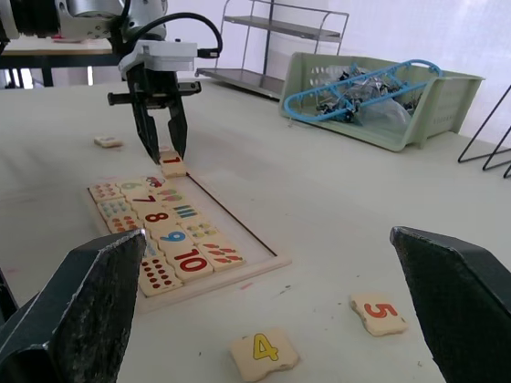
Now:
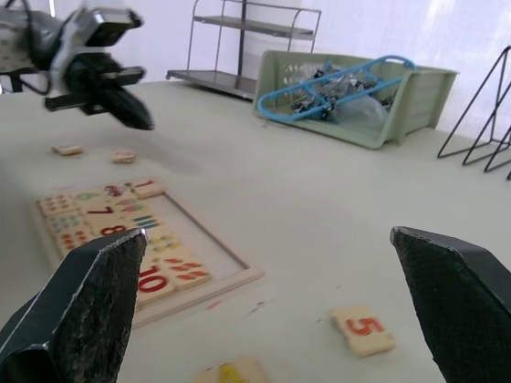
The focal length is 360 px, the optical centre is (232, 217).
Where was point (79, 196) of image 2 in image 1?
[124, 185]
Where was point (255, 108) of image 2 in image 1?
[282, 108]
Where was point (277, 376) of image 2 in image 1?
[303, 346]
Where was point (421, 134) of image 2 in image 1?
[442, 138]
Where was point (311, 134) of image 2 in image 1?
[335, 135]
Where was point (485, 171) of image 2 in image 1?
[504, 177]
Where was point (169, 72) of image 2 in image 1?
[198, 70]
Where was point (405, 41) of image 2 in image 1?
[432, 46]
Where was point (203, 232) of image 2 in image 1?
[235, 223]
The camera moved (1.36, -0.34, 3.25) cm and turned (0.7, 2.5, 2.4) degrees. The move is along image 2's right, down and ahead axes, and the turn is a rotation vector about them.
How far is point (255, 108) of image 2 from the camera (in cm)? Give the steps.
In image 1: (282, 108)
Lens distortion: small
With the camera's turn undone = (282, 108) rotated by (-0.7, -2.5, -2.4) degrees = (261, 112)
Parallax in x = 261 - 255 = 6 px, too small to triangulate
Estimated depth ≈ 65.2 cm
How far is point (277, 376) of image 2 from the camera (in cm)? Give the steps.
In image 1: (303, 346)
Lens distortion: small
With the camera's turn undone = (303, 346) rotated by (-0.7, -2.5, -2.4) degrees = (292, 347)
Parallax in y = 347 - 376 = -29 px
Pixels from centre = 347 - 217 = 130 px
Depth = (focal length · move down - pixels from centre · move ahead) / parallax = (360 · (-0.34) - 130 · 3.25) / (-29) = (-122.4 - 422.5) / (-29) = -544.9 / (-29) = 18.8 cm
